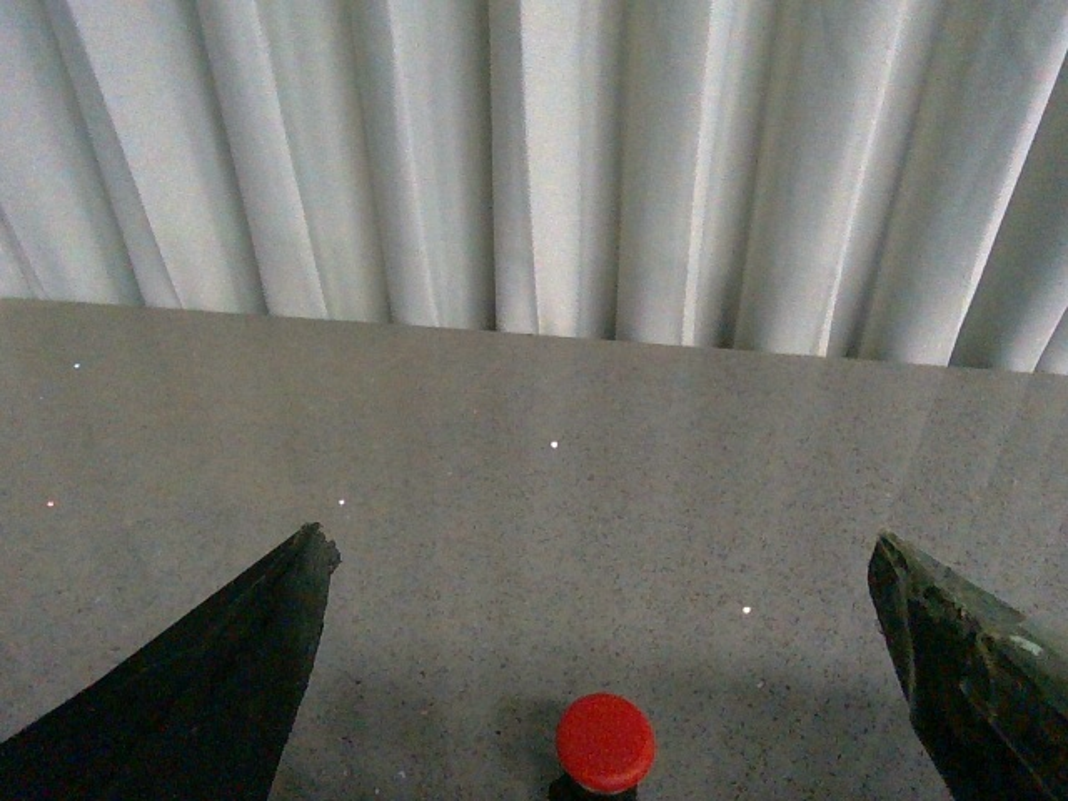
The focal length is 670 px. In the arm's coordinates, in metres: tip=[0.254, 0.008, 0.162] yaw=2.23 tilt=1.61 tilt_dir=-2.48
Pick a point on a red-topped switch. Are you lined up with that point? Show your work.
Red-topped switch: pixel (604, 738)
Spot straight below the gripper: below the image
Error right in the image ≈ 0.018 m
Error up in the image ≈ 0.071 m
Image right, in the arm's axes = (cos(yaw), sin(yaw)) = (cos(2.23), sin(2.23)) = (-0.612, 0.790)
Image up, in the arm's axes = (-sin(yaw), cos(yaw)) = (-0.790, -0.612)
Move = error right × image right + error up × image up = 0.018 × (-0.612, 0.790) + 0.071 × (-0.790, -0.612) = (-0.067, -0.029) m
New position = tip + move = (0.254, 0.008) + (-0.067, -0.029) = (0.187, -0.021) m
Length of the move = √((-0.067)² + (-0.029)²) = 0.073 m
Lined up (within 0.02 m)? 0.073 ≥ 0.02, so no
